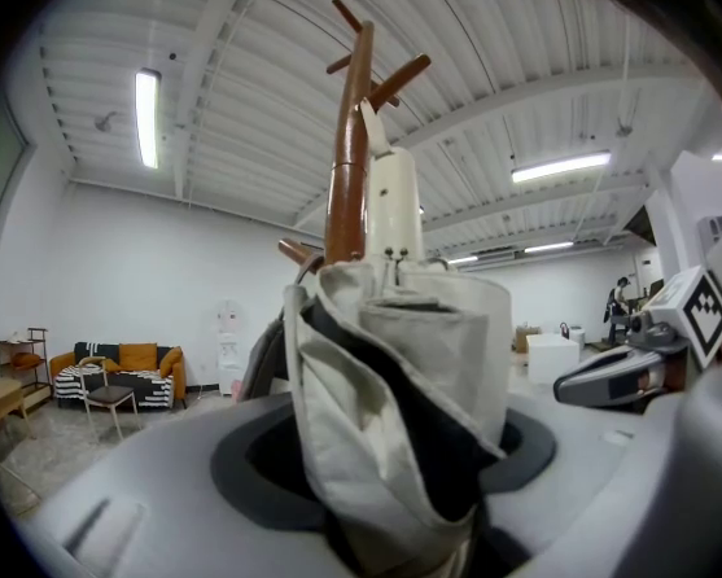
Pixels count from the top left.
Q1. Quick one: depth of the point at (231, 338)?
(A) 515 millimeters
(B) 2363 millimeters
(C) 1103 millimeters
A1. (B) 2363 millimeters

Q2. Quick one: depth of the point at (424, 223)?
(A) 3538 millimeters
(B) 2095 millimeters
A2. (A) 3538 millimeters

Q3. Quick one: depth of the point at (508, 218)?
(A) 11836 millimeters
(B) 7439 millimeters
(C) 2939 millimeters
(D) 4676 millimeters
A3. (C) 2939 millimeters

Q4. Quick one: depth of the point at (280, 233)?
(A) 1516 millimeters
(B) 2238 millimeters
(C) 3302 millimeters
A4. (C) 3302 millimeters

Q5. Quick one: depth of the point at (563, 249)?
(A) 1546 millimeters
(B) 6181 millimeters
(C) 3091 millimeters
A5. (C) 3091 millimeters

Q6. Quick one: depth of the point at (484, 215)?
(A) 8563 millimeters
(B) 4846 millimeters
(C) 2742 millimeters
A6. (C) 2742 millimeters

